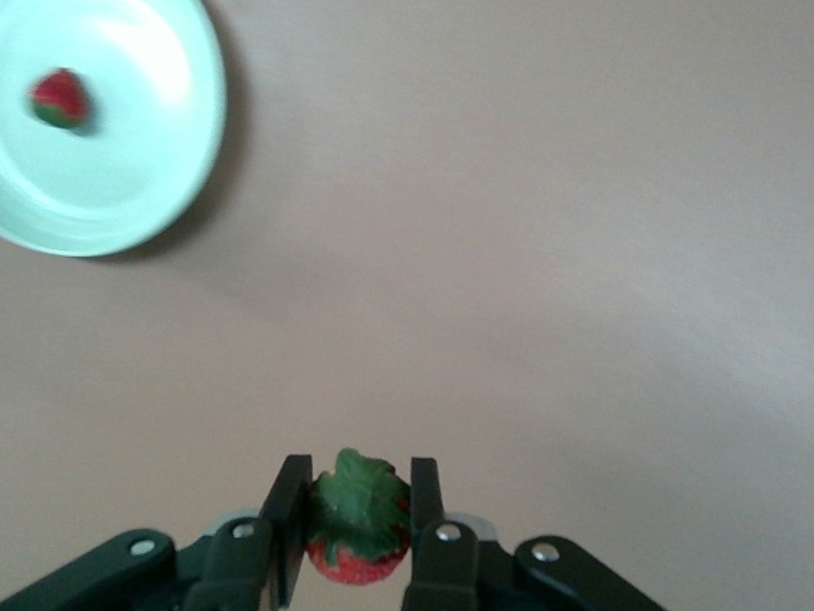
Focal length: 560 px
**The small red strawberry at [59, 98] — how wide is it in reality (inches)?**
~1.2 in

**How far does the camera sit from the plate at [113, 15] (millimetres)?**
~343 mm

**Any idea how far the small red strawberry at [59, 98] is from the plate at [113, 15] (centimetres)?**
~6.3 cm

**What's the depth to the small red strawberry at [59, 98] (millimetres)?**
~333 mm

